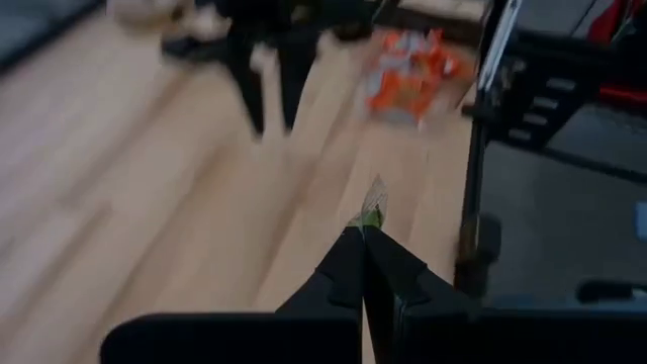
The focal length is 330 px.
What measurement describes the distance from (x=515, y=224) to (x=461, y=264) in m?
1.194

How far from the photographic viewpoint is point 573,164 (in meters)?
1.583

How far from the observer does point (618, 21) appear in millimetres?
1254

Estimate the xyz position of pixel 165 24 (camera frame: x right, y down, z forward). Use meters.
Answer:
(-0.298, -0.298, 0.604)

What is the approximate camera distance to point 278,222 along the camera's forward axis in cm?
39.3

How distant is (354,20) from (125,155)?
1.174ft

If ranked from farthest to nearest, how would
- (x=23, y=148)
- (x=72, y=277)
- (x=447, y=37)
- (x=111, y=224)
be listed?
(x=447, y=37) > (x=23, y=148) > (x=111, y=224) > (x=72, y=277)

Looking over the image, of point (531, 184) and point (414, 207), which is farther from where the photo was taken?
point (531, 184)

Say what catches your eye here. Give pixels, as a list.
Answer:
- pale candy (373,203)

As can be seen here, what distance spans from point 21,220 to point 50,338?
6.06 inches

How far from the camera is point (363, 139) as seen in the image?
47.5cm

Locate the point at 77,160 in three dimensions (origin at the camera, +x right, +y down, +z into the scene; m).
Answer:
(-0.330, -0.033, 0.431)

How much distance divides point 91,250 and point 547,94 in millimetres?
778

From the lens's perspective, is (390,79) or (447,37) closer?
(390,79)

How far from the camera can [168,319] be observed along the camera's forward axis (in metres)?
0.035

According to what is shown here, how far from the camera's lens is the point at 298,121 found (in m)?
0.487

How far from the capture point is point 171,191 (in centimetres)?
41.1

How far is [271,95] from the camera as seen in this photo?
51.6 centimetres
